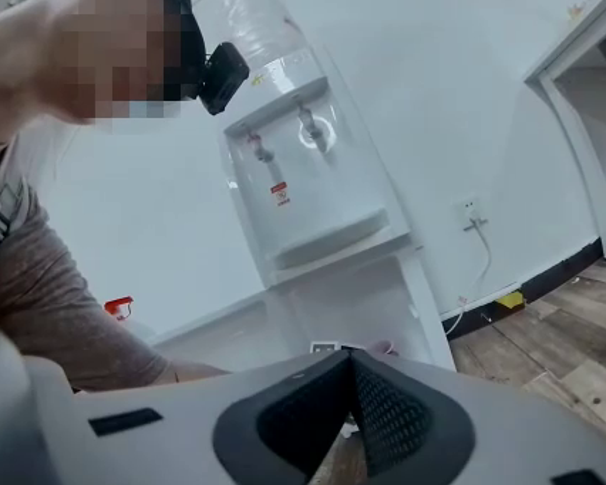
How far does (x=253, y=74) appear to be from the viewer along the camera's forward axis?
0.42m

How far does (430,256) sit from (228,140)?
61.8cm

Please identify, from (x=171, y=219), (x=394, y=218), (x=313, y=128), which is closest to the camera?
(x=394, y=218)

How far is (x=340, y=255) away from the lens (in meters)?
0.37

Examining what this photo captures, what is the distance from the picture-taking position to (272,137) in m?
0.44

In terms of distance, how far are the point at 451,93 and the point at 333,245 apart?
2.221ft

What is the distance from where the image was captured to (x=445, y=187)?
1.778ft

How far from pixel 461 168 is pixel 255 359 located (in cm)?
75.8

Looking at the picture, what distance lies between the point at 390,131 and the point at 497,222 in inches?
17.69

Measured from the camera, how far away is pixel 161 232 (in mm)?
929

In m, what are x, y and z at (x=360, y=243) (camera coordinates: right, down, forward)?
(0.096, 0.002, 0.353)

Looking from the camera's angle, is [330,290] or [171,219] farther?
[171,219]

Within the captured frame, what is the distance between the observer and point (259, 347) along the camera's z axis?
0.43 m

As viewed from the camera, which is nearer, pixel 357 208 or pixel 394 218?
pixel 394 218

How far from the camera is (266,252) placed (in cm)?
42.5

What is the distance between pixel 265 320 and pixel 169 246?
71.0cm

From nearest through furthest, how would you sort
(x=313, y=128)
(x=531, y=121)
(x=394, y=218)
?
1. (x=394, y=218)
2. (x=313, y=128)
3. (x=531, y=121)

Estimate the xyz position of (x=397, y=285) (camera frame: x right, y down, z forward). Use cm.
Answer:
(24.7, 11.5, 52.4)

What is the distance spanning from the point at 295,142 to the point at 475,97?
0.64 metres

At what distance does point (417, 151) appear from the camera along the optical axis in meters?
0.57

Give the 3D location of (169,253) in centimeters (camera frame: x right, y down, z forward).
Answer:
(-58.4, 4.8, 91.3)

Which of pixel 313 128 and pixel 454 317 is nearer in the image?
pixel 313 128

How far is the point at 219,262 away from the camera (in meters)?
0.82
